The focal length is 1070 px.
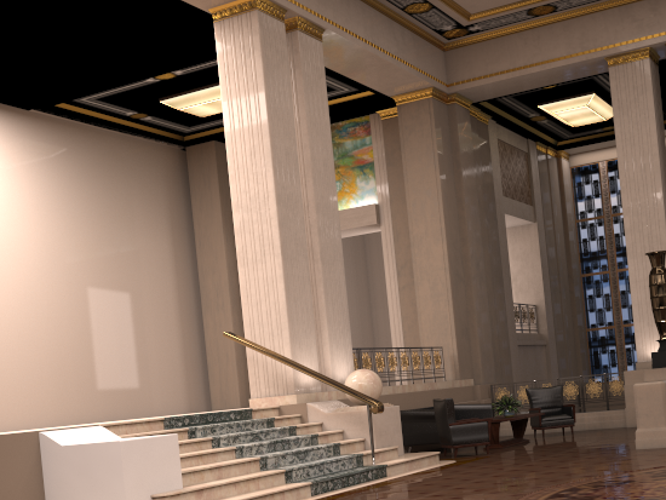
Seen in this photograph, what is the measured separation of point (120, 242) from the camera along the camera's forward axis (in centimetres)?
2019

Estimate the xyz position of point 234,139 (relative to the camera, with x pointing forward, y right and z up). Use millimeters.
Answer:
(14651, -1317, 1449)

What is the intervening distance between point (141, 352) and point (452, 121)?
7234 millimetres

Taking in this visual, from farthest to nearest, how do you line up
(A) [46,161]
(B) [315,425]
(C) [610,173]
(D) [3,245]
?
(C) [610,173] → (A) [46,161] → (D) [3,245] → (B) [315,425]

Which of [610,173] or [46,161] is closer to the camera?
[46,161]

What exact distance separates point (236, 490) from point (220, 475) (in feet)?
1.25

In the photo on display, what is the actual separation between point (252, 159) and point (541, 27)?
725 cm

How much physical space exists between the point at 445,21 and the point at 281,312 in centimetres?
723

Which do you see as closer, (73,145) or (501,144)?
(73,145)

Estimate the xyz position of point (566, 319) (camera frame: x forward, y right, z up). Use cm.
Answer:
(2507, 550, -162)

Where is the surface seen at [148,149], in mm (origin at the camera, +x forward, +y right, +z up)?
(21425, -3608, 1928)

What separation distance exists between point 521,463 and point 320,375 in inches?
105

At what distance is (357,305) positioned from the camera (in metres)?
28.3

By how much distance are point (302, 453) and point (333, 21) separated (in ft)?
23.4

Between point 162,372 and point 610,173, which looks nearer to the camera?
point 162,372

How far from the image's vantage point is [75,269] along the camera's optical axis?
19.0 m

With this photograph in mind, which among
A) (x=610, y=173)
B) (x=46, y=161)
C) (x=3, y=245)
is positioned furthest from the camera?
(x=610, y=173)

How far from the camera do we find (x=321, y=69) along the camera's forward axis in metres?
16.0

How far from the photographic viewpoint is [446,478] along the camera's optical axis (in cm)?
1139

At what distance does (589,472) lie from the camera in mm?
10462

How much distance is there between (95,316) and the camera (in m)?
19.2

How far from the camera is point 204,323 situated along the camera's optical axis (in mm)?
21697

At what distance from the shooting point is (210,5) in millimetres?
14781
